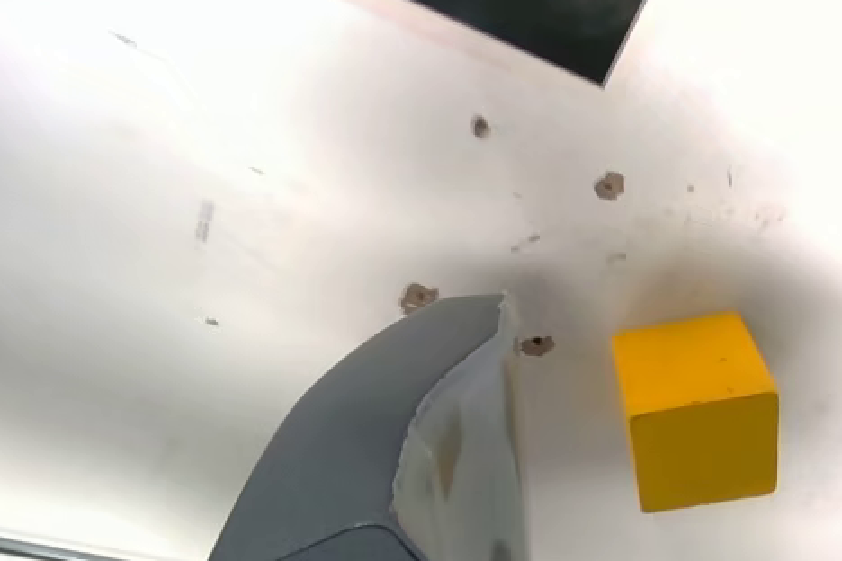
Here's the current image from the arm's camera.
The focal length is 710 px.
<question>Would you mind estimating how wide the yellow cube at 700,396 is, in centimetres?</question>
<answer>My estimate is 4.0 centimetres.</answer>
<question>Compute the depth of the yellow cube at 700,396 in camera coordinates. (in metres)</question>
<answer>Close to 0.186 metres.</answer>
